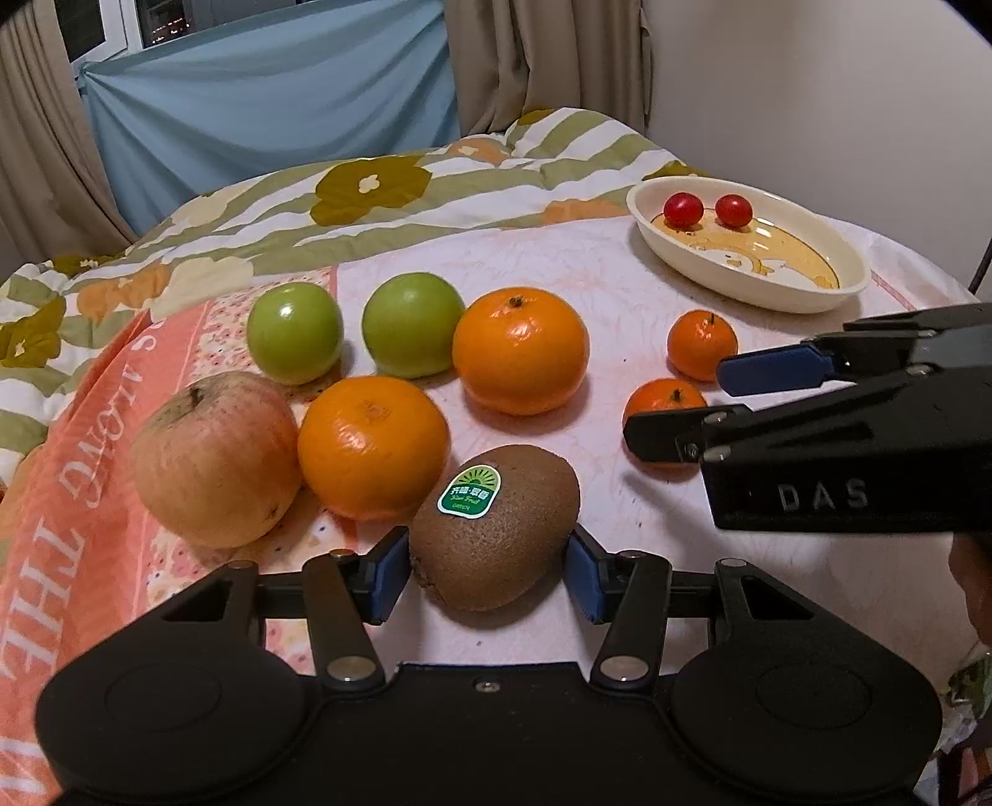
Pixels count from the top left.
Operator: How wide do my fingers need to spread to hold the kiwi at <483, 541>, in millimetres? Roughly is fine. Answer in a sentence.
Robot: The kiwi at <483, 541> measures 40 millimeters across.
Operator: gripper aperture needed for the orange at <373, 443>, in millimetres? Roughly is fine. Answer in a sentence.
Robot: The orange at <373, 443> measures 55 millimeters across.
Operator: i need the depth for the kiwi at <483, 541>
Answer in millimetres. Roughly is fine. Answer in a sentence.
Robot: Relative to the camera, the kiwi at <483, 541> sits at a depth of 126 millimeters.
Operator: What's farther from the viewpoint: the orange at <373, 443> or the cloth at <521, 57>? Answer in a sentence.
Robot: From the camera's viewpoint, the farther of the orange at <373, 443> and the cloth at <521, 57> is the cloth.
